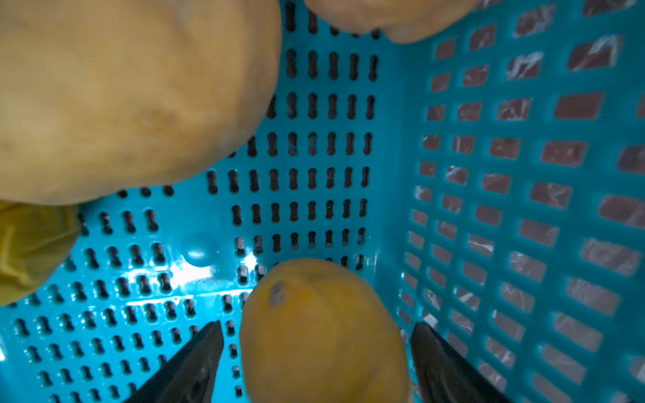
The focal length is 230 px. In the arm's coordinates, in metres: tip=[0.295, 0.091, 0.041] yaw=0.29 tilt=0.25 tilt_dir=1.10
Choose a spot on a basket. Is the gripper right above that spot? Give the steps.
Basket: at (442, 163)
Spot straight below the gripper: (307, 287)
Gap right in the image: about 0.052 m
Gap up in the image: about 0.065 m
Image right, in the arm's axes = (cos(yaw), sin(yaw)) = (cos(0.29), sin(0.29)) = (0.958, 0.286)
Image up, in the arm's axes = (-sin(yaw), cos(yaw)) = (-0.286, 0.958)
Move = gap right * image right + gap up * image up = 0.052 * (0.958, 0.286) + 0.065 * (-0.286, 0.958) = (0.031, 0.077) m
Goal = tip + move = (0.295, 0.091) + (0.031, 0.077) = (0.326, 0.168) m
Distance to move = sqrt(0.031^2 + 0.077^2) = 0.083 m
Lined up (within 0.02 m)? 0.083 >= 0.02, so no
